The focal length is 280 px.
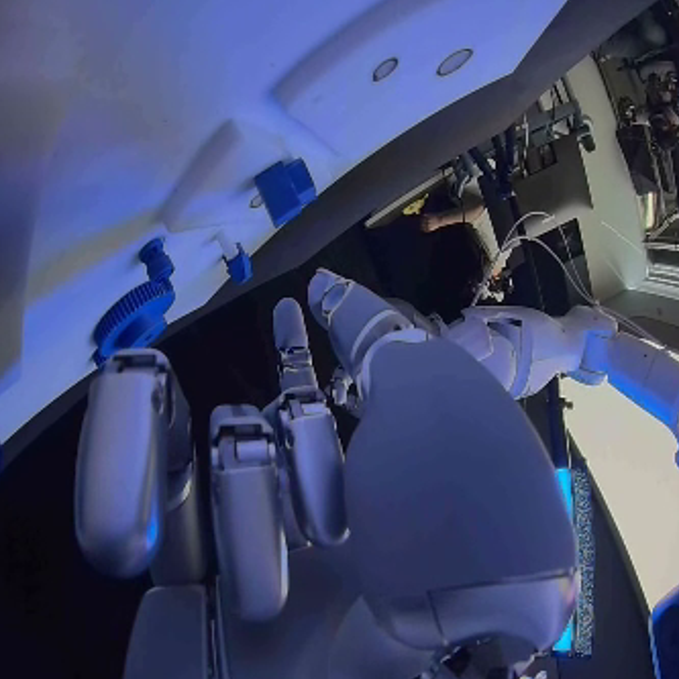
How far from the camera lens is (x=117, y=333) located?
135mm

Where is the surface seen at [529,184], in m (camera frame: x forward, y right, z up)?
(1.110, 0.936, 0.656)

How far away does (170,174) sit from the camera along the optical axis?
88mm

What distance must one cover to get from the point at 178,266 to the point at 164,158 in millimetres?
98

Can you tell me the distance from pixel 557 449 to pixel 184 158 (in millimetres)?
818

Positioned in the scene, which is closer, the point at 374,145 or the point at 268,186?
the point at 268,186

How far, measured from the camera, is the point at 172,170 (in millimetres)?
87

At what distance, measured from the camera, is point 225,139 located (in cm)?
9.0

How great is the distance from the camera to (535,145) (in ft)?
3.481

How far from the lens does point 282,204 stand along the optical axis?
0.409ft

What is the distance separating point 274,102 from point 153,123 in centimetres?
4.7

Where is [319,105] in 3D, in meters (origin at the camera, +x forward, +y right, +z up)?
(0.098, -0.009, 0.077)

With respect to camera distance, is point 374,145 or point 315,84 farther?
point 374,145

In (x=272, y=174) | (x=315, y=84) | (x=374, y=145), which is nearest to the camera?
(x=315, y=84)

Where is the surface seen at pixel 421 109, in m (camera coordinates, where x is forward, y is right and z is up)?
(0.165, 0.055, 0.132)

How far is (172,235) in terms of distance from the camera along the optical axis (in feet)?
0.412

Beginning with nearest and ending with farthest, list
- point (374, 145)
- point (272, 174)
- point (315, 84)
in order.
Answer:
point (315, 84), point (272, 174), point (374, 145)

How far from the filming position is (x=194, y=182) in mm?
97

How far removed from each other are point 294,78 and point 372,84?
0.038 m

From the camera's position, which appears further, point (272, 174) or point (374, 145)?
point (374, 145)

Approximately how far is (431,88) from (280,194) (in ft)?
0.346

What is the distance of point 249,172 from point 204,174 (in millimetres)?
24

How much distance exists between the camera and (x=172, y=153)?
8.0 cm
